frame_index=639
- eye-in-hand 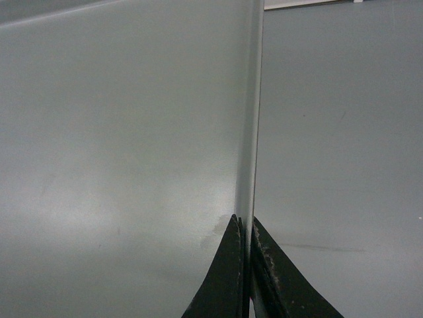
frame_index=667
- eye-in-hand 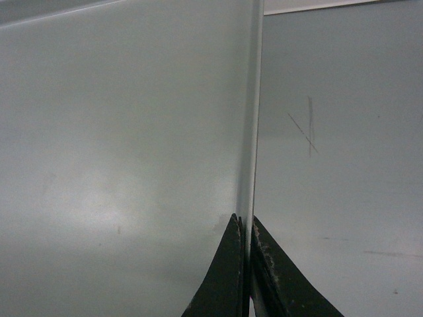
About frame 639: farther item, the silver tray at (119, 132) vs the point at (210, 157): The silver tray at (119, 132)
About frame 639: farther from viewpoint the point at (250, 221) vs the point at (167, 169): The point at (167, 169)
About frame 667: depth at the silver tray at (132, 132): 14.0 cm
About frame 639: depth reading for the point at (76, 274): 11.8 cm
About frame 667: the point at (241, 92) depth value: 13.2 cm
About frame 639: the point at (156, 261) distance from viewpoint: 11.0 cm
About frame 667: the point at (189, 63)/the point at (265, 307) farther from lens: The point at (189, 63)
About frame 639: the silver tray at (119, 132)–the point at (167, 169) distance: 3.8 cm
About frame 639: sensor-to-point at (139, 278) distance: 10.9 cm
